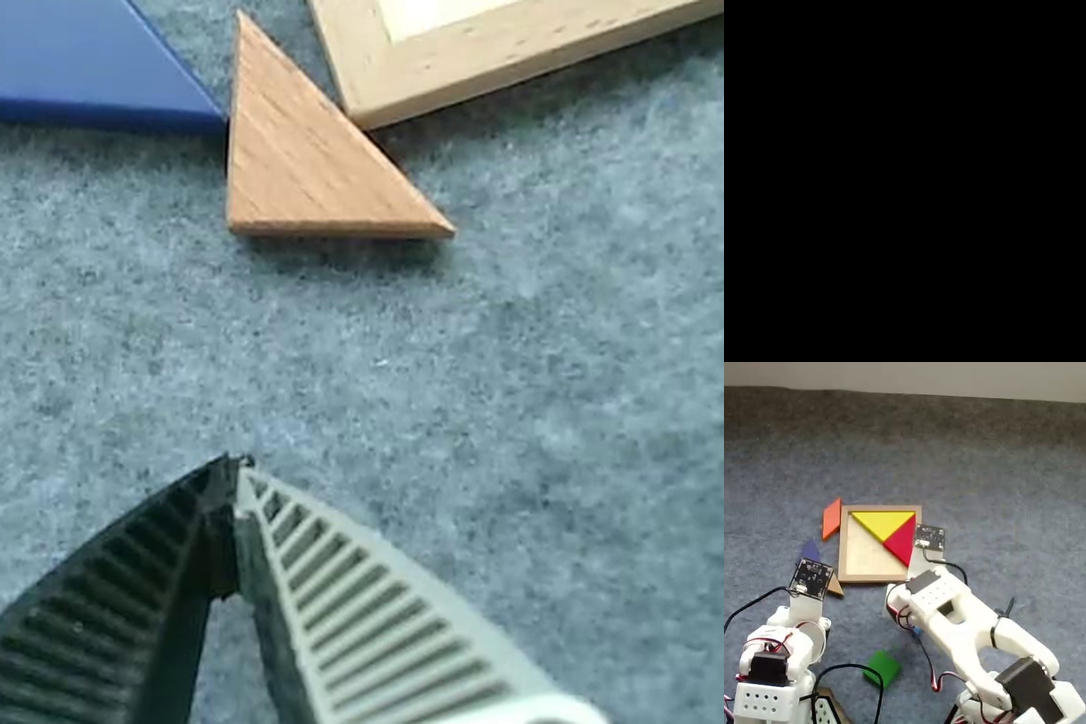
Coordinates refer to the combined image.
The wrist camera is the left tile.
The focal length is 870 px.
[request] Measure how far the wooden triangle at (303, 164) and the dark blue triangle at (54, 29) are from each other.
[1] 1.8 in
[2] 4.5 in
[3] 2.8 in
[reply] 1
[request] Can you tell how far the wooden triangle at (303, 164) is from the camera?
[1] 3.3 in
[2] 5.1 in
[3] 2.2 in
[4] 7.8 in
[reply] 2
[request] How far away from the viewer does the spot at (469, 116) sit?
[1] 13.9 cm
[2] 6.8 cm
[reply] 1
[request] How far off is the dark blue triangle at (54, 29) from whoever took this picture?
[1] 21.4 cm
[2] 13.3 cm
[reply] 2
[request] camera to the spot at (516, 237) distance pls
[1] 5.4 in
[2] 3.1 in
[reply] 1
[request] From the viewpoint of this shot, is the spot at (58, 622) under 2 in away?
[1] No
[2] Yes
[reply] 1
